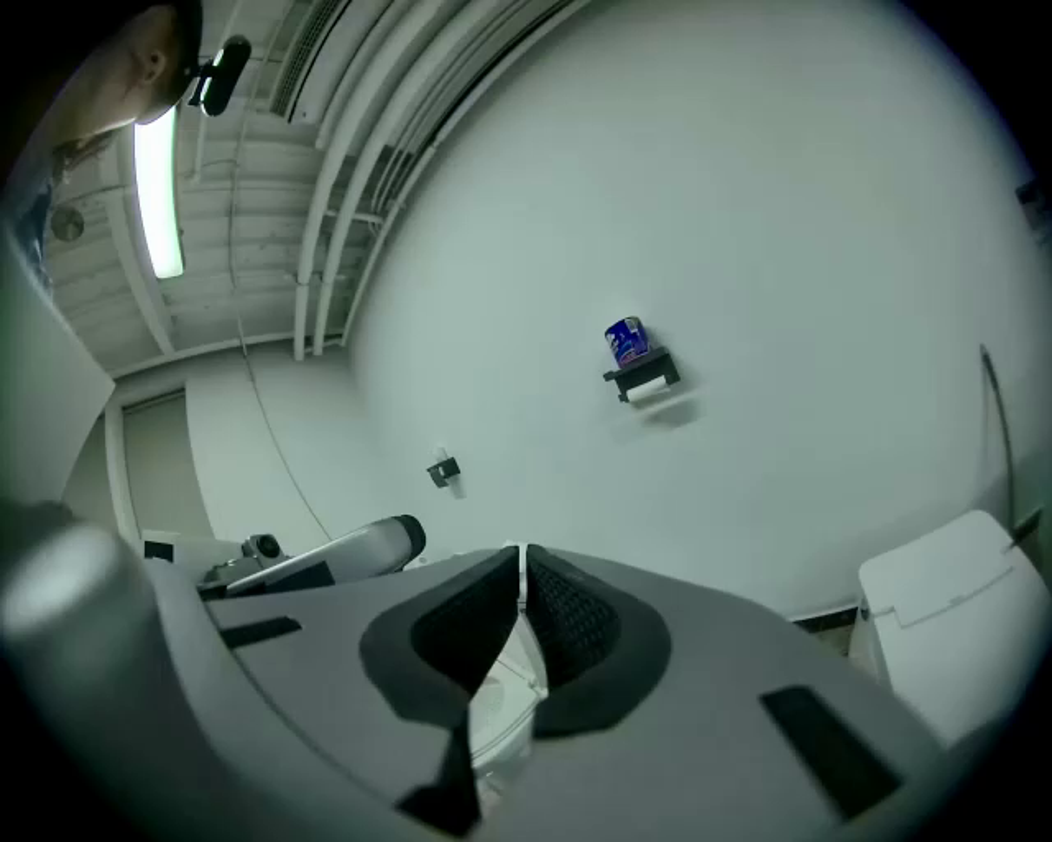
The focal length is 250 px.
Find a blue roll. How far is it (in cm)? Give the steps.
Position in the image: (625, 342)
Endpoints: (609, 349), (645, 331)
Span in the image = √((645 - 609)² + (349 - 331)²) = 40 px
Real span ≈ 10.0 cm
Distance = focal length · real span / span in the image = 250 · 10.0 / 40 = 62.5 cm
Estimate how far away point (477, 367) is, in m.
1.065
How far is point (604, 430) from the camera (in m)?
0.776
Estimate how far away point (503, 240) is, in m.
0.827
